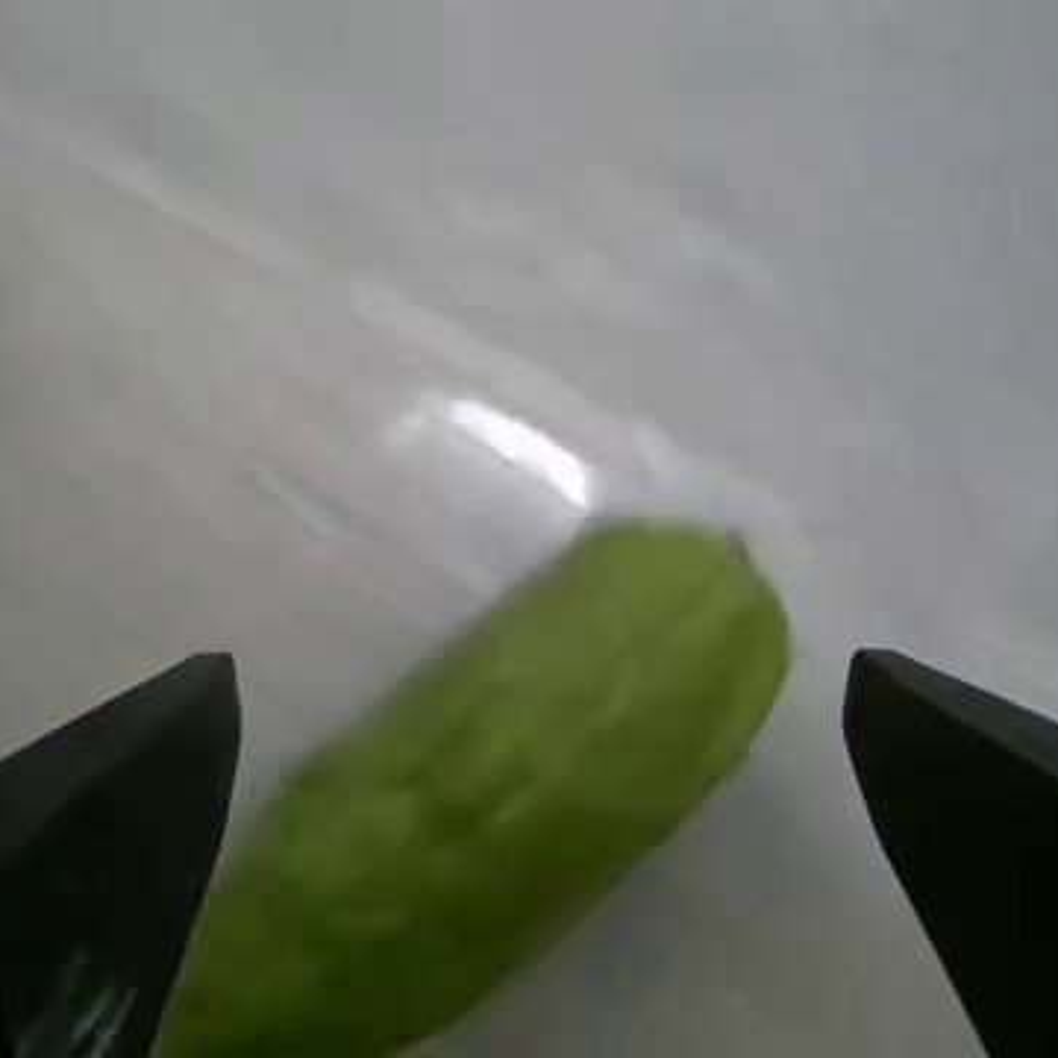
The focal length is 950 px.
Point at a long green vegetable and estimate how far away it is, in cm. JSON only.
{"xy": [504, 768], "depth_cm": 13.5}
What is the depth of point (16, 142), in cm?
20.8
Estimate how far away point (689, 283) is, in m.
0.187
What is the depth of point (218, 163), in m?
0.202
